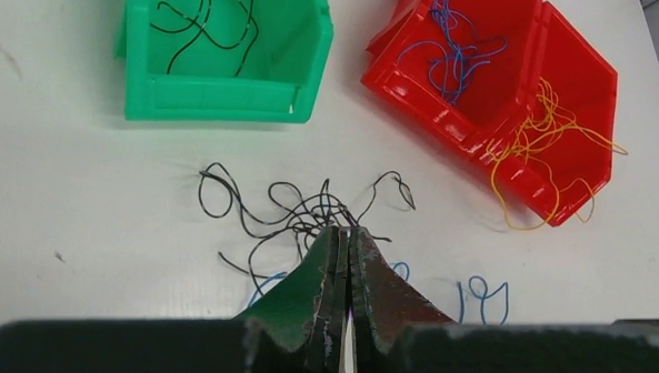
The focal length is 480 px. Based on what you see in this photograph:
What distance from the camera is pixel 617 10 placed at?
71.3 centimetres

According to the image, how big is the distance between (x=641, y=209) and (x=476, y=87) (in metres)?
0.308

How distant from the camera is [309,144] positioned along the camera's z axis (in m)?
0.375

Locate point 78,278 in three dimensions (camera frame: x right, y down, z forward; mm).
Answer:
(-140, 51, 277)

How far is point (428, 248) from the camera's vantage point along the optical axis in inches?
15.89

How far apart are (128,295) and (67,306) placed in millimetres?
31

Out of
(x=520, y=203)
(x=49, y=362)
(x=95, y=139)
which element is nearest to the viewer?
(x=49, y=362)

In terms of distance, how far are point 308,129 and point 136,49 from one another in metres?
0.149

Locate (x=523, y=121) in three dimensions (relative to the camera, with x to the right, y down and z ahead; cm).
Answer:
(16.8, -5.6, 40.7)

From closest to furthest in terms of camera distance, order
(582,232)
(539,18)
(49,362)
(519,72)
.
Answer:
1. (49,362)
2. (519,72)
3. (539,18)
4. (582,232)

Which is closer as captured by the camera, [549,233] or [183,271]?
[183,271]

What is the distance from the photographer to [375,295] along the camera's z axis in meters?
0.088

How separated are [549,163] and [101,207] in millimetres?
409

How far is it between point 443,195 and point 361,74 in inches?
5.11

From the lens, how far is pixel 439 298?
39.5cm

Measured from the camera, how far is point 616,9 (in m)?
0.711

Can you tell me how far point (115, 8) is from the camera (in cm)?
32.9

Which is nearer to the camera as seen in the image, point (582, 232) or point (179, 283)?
point (179, 283)

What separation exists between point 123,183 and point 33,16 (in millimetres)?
118

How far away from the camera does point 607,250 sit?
527 millimetres

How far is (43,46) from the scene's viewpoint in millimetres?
302

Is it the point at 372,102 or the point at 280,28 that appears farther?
the point at 372,102

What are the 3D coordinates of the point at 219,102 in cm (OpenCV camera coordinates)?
(-6.9, -5.3, 30.7)
